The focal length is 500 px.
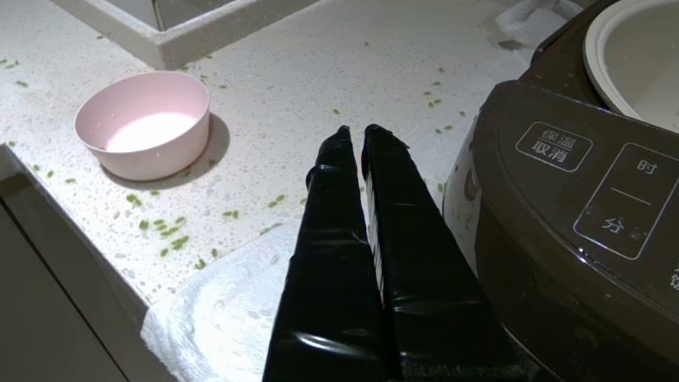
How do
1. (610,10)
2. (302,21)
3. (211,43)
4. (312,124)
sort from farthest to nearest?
(302,21), (211,43), (312,124), (610,10)

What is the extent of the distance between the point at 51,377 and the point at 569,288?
783 millimetres

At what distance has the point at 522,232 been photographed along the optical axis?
0.16 metres

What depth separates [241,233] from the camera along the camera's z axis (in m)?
0.40

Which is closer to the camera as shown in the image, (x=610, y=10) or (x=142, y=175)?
(x=610, y=10)

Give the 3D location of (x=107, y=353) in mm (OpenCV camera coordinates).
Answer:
(-369, 255, 779)

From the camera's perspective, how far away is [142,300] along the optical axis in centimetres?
36.0

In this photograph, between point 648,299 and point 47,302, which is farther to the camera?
point 47,302

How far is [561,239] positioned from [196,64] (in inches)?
20.05

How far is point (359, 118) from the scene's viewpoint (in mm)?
504

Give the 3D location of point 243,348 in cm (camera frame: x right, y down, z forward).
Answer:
(-6.4, 10.3, 32.8)

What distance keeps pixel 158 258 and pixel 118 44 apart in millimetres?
346

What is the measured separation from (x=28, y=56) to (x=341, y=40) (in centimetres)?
38.6

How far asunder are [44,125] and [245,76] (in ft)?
0.71

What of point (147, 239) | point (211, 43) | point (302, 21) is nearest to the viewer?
point (147, 239)

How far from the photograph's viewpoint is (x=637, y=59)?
33.6 cm

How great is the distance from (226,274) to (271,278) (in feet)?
0.11

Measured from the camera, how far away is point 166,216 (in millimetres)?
412

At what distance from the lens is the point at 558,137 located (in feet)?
0.59

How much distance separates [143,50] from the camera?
0.56m

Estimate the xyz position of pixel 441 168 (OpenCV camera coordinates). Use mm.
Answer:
(90, -21, 446)

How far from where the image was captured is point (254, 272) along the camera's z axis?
0.37 metres

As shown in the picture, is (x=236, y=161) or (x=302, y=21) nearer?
(x=236, y=161)
